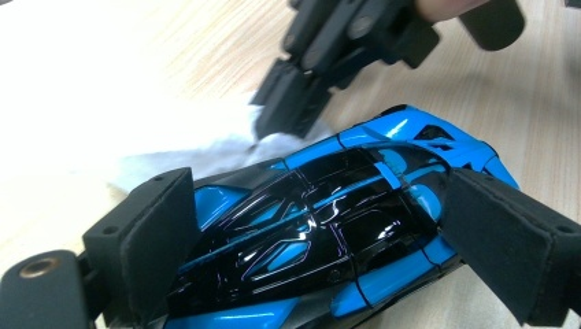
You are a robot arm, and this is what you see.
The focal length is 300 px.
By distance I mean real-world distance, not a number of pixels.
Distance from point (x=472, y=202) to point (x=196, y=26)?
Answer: Approximately 21.4 cm.
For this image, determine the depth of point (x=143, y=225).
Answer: Approximately 6.1 cm.
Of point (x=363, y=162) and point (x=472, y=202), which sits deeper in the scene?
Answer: Point (x=363, y=162).
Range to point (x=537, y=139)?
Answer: Approximately 15.4 cm.
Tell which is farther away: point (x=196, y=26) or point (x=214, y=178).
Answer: Point (x=196, y=26).
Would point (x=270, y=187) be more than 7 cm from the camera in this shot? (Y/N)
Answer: Y.
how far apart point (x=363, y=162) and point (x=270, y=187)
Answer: Approximately 3.1 cm.
